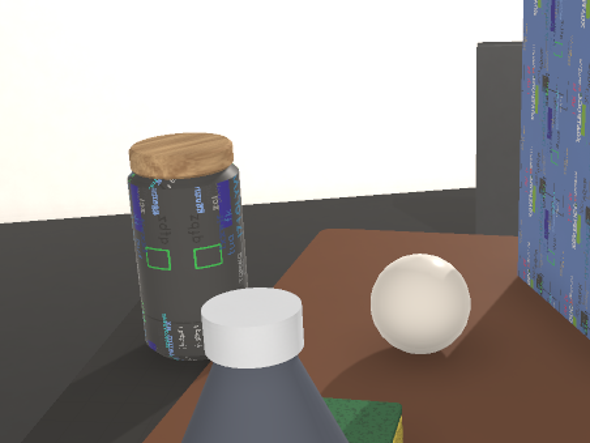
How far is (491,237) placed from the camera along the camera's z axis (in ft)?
2.783

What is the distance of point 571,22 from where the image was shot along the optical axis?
0.623 m

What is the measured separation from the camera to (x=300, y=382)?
293 mm

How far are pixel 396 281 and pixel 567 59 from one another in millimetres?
184

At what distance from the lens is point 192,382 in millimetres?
626

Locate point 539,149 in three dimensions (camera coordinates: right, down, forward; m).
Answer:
(0.174, -0.051, 0.692)

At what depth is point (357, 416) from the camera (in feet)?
1.685

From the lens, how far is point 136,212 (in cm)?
62.7

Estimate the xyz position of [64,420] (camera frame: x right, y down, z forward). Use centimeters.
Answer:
(-13.7, 11.8, 58.9)

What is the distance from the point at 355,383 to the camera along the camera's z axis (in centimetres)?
60.4

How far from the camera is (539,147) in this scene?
0.691 metres

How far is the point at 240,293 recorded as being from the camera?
303 millimetres

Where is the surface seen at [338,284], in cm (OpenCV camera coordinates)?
(3.4, 4.9, 76.4)
